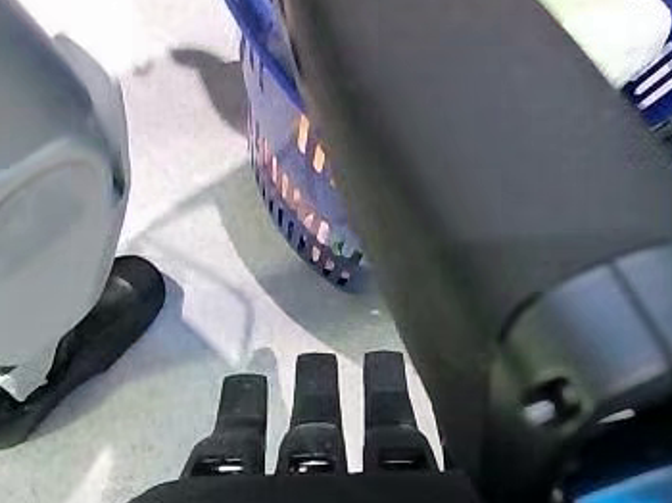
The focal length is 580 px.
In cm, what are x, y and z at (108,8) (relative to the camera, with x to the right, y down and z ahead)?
(-22.0, -23.5, 61.3)

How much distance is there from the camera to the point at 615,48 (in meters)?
0.461

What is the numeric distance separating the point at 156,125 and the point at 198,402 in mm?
269

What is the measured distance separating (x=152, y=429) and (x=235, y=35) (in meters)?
0.400

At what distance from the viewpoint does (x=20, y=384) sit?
1.414ft

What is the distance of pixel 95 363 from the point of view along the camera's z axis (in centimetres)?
49.4

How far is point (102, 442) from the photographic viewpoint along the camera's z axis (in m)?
0.500

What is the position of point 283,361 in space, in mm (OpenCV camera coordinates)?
(-49, 106, 551)

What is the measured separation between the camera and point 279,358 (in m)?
0.551

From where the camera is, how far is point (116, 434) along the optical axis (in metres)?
0.504

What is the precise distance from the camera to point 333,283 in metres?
0.576

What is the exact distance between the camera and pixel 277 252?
0.582 meters

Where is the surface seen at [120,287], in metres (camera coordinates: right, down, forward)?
(-0.182, 0.031, 0.507)

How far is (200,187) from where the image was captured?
583mm
